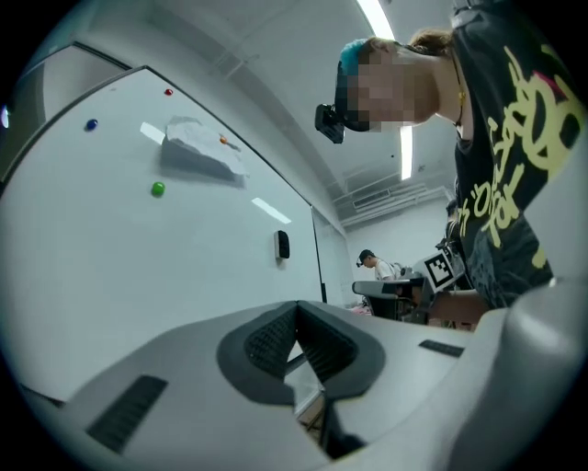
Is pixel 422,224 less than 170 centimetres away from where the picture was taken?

No.

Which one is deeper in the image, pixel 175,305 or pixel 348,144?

Pixel 348,144.

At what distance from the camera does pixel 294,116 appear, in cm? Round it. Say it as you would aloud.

One hundred ninety-one centimetres.

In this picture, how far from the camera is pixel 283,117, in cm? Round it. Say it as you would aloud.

One hundred ninety-two centimetres.

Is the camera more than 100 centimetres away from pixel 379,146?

Yes.

